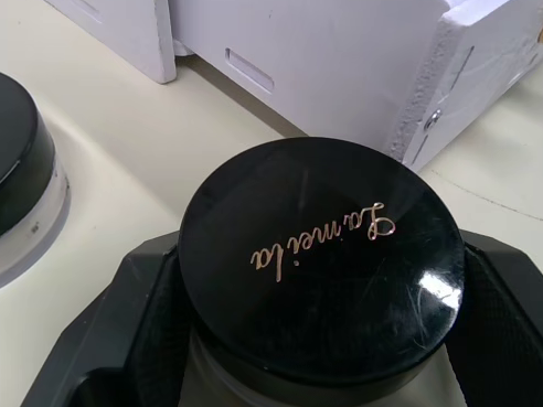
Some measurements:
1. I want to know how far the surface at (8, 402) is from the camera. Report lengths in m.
About 0.083 m from the camera.
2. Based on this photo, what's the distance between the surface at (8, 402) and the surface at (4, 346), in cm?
It's about 1.2 cm.
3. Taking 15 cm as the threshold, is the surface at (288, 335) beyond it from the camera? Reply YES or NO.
NO
